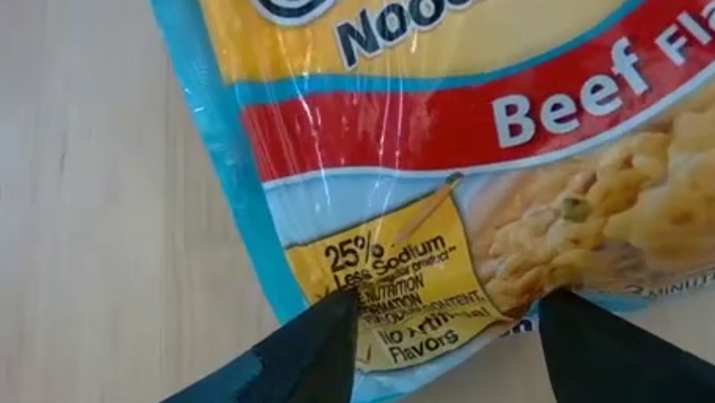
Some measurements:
> Could you work out the distance between the surface at (x=22, y=312) and the surface at (x=608, y=303)?
6.4 inches
> Check which of the surface at (x=162, y=183) and the surface at (x=203, y=110) is farther from the camera.
The surface at (x=162, y=183)
> Tell me how far into the scene the surface at (x=616, y=131) sits, measured from the camera.
2.9 inches
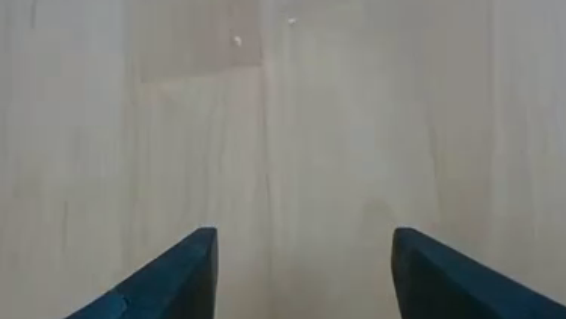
> Could you work out the distance between the surface at (x=127, y=292) and the surface at (x=483, y=280)?
2.2 inches
> Check which of the surface at (x=127, y=292) and the surface at (x=326, y=161) is farther from the camera.
The surface at (x=326, y=161)
> Tell me how far into the scene the surface at (x=373, y=124) sits, measured from the camera.
5.6 inches
